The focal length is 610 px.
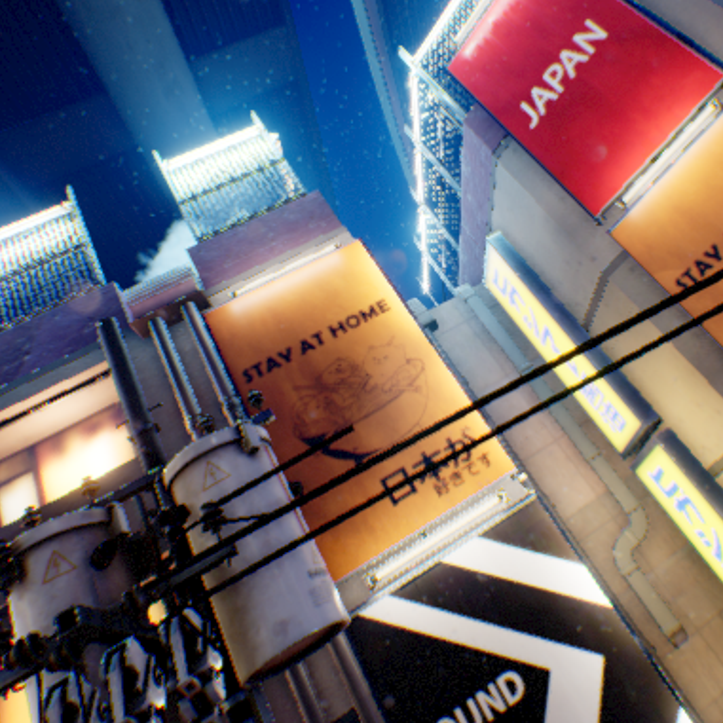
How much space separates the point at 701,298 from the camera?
7.80 m

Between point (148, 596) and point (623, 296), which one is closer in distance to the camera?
point (148, 596)

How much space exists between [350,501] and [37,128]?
19.0 meters

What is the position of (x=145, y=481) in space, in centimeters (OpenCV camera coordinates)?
(-185, 100, 568)

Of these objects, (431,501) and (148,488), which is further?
(431,501)

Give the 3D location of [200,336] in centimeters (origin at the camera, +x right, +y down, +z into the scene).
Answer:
(-225, -40, 894)

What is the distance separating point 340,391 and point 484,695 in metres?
3.86

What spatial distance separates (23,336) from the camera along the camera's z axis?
9812mm

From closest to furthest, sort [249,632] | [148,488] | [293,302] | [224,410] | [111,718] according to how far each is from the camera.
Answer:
[111,718]
[249,632]
[148,488]
[224,410]
[293,302]

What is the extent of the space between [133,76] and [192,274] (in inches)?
522

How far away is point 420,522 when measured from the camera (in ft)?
24.8

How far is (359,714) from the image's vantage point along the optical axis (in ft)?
22.0

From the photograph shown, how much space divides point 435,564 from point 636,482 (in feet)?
18.3

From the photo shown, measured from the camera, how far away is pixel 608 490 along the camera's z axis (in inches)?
434

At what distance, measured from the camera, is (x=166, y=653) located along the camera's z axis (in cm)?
409

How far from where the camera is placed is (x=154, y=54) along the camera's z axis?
18.8m

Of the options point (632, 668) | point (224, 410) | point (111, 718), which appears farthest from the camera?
point (224, 410)

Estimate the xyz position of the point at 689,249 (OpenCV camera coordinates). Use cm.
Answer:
(455, -155, 786)

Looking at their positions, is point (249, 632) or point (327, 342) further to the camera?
point (327, 342)

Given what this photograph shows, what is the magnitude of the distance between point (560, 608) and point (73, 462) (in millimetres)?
7268

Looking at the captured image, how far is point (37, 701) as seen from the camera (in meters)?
4.34

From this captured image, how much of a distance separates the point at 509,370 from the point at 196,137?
1556 centimetres

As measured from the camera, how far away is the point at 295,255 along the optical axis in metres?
9.86
